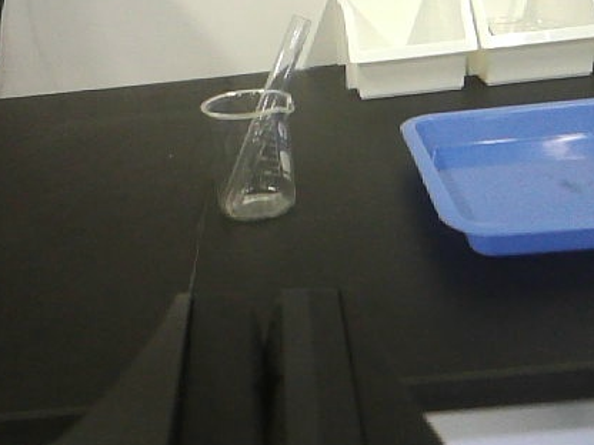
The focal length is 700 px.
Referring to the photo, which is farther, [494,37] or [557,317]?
[494,37]

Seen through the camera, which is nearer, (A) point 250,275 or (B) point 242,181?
(A) point 250,275

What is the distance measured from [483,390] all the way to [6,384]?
282mm

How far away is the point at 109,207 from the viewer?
661 mm

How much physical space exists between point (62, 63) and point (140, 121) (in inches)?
10.33

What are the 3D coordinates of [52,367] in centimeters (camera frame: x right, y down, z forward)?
(-15.4, 9.1, 44.6)

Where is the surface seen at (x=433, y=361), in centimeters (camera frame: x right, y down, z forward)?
(7.8, 8.0, 41.9)

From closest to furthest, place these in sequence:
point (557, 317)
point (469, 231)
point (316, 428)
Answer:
point (316, 428) → point (557, 317) → point (469, 231)

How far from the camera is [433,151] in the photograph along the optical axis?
70.0cm

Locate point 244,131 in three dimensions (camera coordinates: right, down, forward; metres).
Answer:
(-0.042, -0.073, 0.564)

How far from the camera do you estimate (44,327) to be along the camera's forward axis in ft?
1.598

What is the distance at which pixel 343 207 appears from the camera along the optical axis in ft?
2.012

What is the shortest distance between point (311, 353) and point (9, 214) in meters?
0.634

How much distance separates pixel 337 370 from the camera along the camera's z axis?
0.315 feet

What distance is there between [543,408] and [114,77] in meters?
0.862

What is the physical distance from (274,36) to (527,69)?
1.252 feet

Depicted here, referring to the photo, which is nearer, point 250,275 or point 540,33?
point 250,275

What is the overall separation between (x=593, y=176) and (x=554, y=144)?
80 millimetres

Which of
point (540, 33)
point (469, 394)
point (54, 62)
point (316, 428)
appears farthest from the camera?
point (54, 62)

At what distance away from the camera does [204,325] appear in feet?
0.353

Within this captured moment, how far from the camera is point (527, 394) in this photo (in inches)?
16.19

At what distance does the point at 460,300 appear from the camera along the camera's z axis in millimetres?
473

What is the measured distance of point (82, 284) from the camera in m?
0.535
